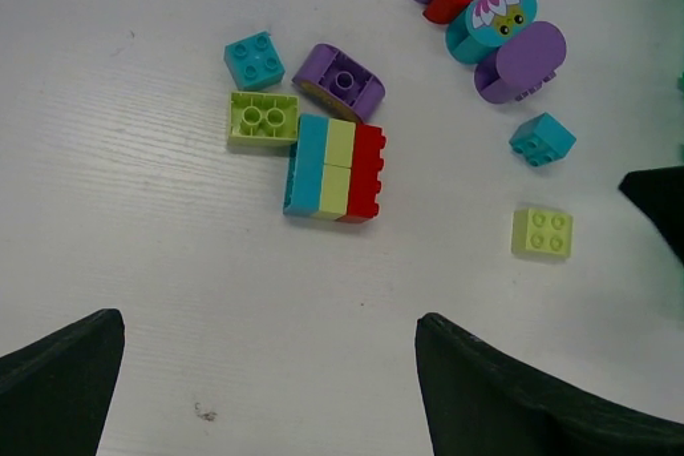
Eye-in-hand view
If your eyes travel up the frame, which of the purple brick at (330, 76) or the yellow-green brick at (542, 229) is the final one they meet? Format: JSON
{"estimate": "the purple brick"}

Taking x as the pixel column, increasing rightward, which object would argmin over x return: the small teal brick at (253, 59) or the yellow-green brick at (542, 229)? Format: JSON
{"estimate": "the small teal brick"}

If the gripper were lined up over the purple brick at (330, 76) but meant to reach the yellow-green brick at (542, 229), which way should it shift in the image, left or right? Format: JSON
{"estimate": "right"}

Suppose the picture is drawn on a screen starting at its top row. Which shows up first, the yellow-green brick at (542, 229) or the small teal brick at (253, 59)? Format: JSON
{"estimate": "the small teal brick"}

